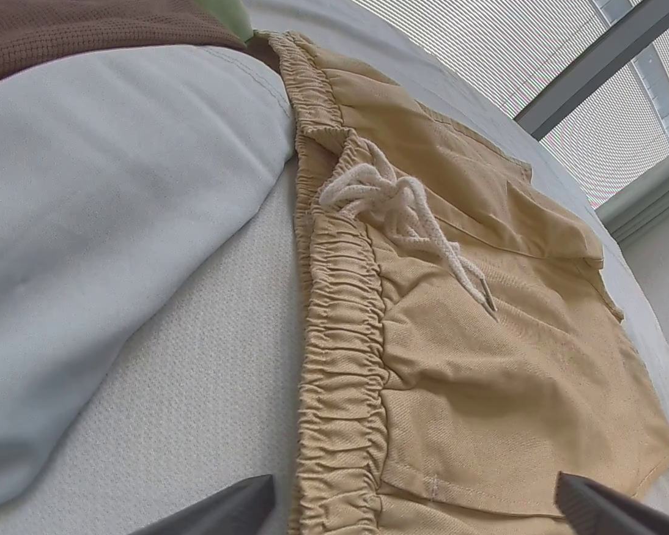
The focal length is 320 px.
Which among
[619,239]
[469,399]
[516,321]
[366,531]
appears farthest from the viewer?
[619,239]

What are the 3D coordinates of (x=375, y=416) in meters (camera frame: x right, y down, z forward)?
(0.013, 0.051, 0.101)

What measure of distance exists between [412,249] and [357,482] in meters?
0.107

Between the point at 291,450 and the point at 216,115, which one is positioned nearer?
the point at 291,450

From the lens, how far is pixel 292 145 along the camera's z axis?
0.593 feet

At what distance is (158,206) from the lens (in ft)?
0.355

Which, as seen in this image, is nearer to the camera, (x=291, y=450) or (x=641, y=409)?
(x=291, y=450)

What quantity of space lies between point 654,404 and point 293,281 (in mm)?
490

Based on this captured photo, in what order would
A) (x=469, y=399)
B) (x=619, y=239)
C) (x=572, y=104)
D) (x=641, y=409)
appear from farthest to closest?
(x=619, y=239) > (x=572, y=104) > (x=641, y=409) > (x=469, y=399)

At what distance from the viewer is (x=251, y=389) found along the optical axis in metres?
0.105

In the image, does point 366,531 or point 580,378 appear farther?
point 580,378

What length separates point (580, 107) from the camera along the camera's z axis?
1079mm

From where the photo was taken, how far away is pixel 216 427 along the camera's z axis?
92 mm

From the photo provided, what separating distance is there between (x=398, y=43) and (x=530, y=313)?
693 millimetres

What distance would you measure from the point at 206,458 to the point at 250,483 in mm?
16

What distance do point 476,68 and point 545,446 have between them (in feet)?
4.606

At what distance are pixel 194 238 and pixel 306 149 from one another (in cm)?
8.2

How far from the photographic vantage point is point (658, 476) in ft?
0.601

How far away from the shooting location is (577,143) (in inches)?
47.48

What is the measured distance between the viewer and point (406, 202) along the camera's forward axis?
6.00 inches

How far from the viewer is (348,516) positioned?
77 mm

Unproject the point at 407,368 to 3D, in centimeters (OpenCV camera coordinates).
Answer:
(2.7, 3.9, 11.5)

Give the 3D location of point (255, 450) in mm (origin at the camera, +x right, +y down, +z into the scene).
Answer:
(-28, 57, 91)
